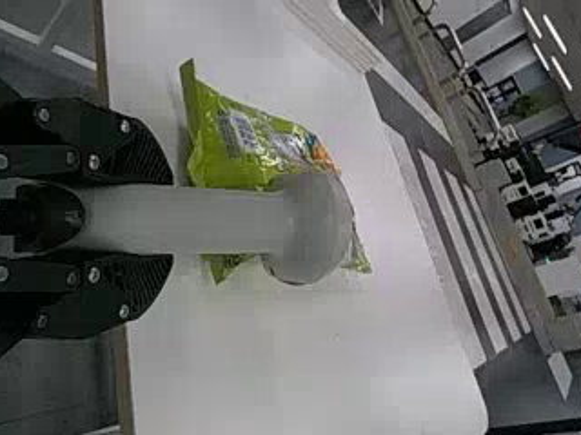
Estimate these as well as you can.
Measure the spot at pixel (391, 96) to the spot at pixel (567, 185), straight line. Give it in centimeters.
1082.1 cm

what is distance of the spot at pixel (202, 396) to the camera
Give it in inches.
9.7 in

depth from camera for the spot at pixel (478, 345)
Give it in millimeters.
3276 mm

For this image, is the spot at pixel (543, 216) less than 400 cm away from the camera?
No

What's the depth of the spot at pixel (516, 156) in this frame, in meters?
8.820 m

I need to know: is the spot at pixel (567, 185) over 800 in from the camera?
No

